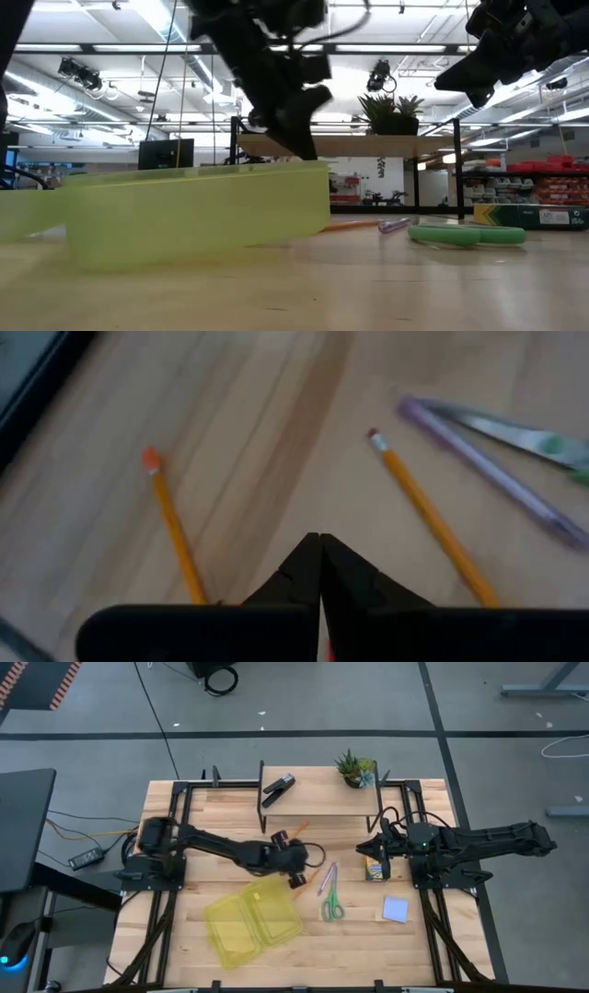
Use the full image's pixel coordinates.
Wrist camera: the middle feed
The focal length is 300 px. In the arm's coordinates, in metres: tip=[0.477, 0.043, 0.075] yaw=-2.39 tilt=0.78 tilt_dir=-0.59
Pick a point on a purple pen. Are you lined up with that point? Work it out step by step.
Purple pen: at (497, 473)
Where the gripper would land, going straight down: (343, 582)
Offset right in the image ≈ 0.100 m
Offset up in the image ≈ 0.061 m
Image right, in the arm's axes = (cos(yaw), sin(yaw)) = (cos(-2.39), sin(-2.39)) = (-0.731, -0.683)
Image up, in the arm's axes = (-sin(yaw), cos(yaw)) = (0.683, -0.731)
Move = offset right × image right + offset up × image up = 0.100 × (-0.731, -0.683) + 0.061 × (0.683, -0.731) = (-0.031, -0.113) m
New position = tip + move = (0.477, 0.043) + (-0.031, -0.113) = (0.446, -0.070) m
Length of the move = √((-0.031)² + (-0.113)²) = 0.117 m
Lined up (within 0.02 m)? 0.117 ≥ 0.02, so no
